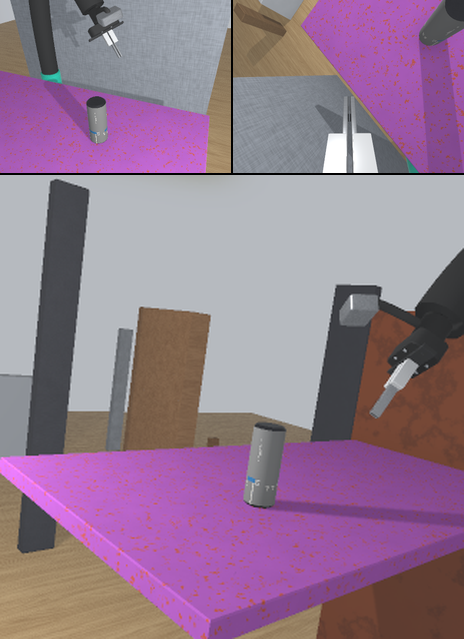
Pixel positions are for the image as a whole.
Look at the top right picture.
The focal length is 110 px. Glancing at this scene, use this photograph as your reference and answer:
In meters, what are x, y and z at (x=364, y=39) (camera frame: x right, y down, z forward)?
(0.045, -0.131, 0.304)

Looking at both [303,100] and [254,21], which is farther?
[254,21]

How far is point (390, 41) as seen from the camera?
0.284m

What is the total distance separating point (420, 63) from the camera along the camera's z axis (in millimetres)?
267

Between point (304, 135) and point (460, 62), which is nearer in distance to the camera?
point (460, 62)

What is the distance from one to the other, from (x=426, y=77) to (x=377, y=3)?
224 mm

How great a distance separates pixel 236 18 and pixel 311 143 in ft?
7.178

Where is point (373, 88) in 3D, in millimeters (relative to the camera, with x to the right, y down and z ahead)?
(70, 4, 310)

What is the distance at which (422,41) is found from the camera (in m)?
0.253

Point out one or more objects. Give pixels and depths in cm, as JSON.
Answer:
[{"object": "can", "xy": [443, 22], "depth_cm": 15.8}]

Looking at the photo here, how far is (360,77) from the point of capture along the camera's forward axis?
0.320 metres

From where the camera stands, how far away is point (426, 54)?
26.1 cm

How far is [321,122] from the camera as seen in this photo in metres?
0.543

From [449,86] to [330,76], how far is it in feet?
2.812

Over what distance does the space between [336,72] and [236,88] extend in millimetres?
835

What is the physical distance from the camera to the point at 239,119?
31.4cm

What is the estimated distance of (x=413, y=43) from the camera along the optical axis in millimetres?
267

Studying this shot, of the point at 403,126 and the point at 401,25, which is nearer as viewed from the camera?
the point at 401,25
